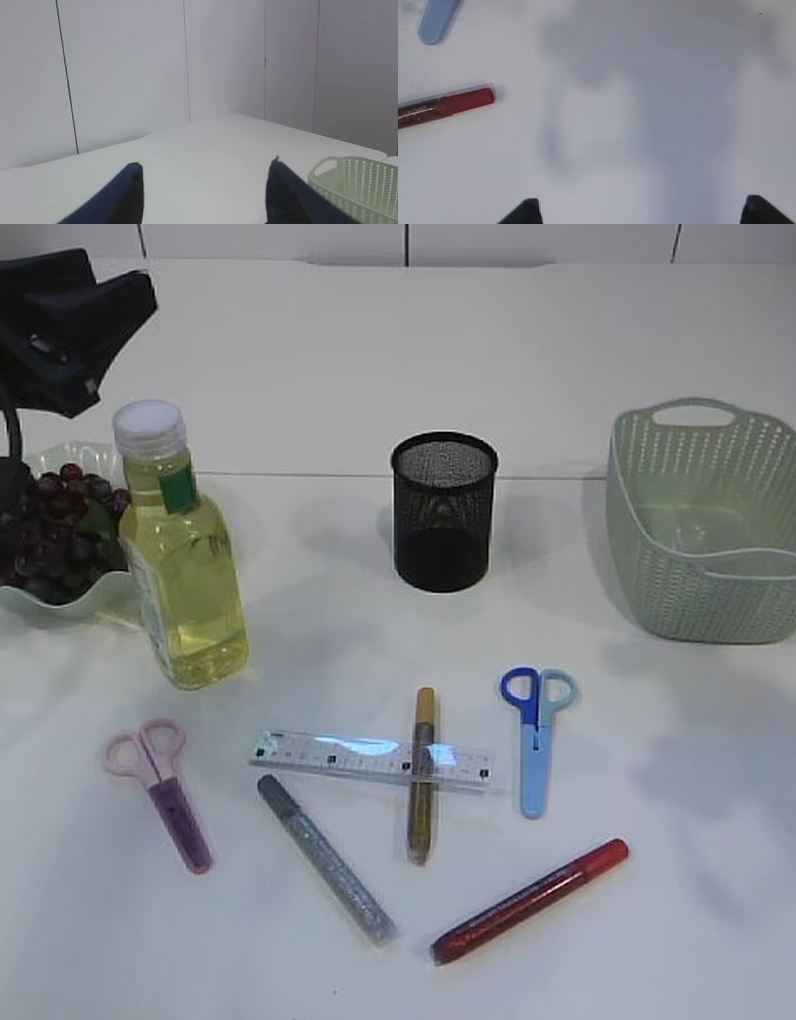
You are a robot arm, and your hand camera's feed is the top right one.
is the red glue pen at (441, 106) left of the jaws
yes
Please report the distance between the lens and the red glue pen at (441, 106). Measure in millimetres. Roughly is fine.
264 mm
